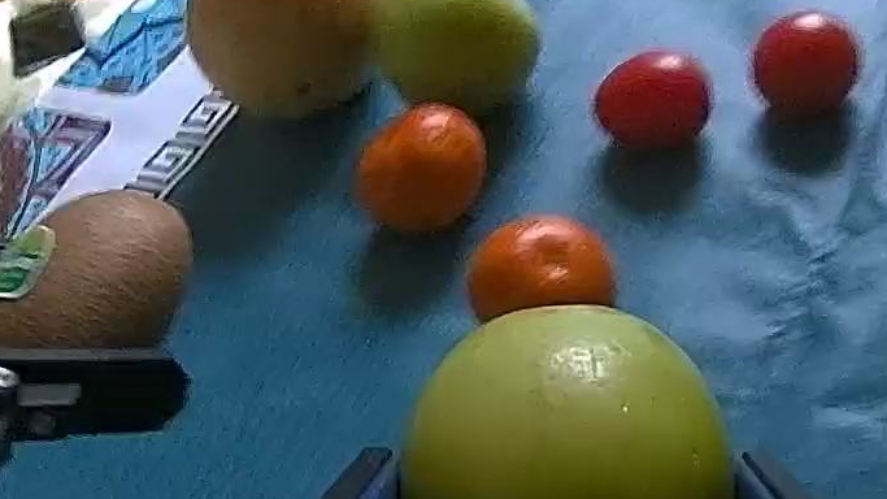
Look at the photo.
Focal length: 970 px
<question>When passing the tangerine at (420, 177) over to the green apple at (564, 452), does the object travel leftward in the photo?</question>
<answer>no</answer>
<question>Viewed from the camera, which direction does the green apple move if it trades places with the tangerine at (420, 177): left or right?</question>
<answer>left</answer>
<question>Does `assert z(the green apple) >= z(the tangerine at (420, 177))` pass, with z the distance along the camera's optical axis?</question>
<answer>no</answer>
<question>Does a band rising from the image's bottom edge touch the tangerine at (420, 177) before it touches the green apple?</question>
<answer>no</answer>
